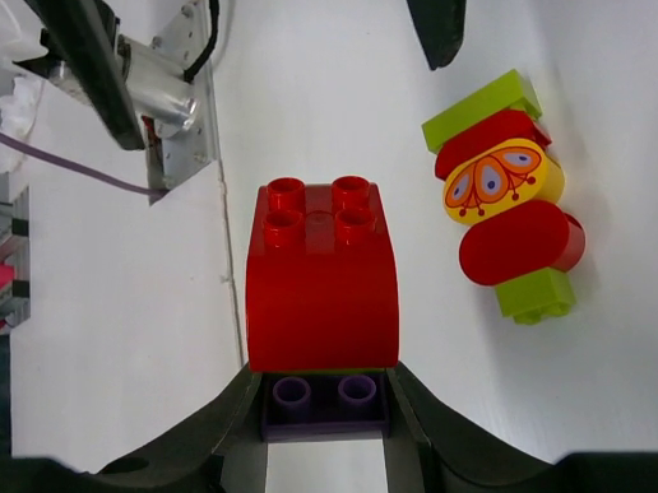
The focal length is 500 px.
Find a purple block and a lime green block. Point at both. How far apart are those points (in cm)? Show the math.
Purple block: pixel (307, 408), depth ≈ 12.3 cm
Lime green block: pixel (509, 91), depth ≈ 28.2 cm
Offset in the image plane ≈ 17.9 cm
Depth offset = 28.2 - 12.3 = 15.9 cm
Distance = sqrt(offset in the image plane^2 + depth offset^2) = sqrt(17.9^2 + 15.9^2) = 23.9 cm
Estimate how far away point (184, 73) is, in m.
0.522
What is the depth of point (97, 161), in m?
0.686
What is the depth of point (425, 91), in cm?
35.5
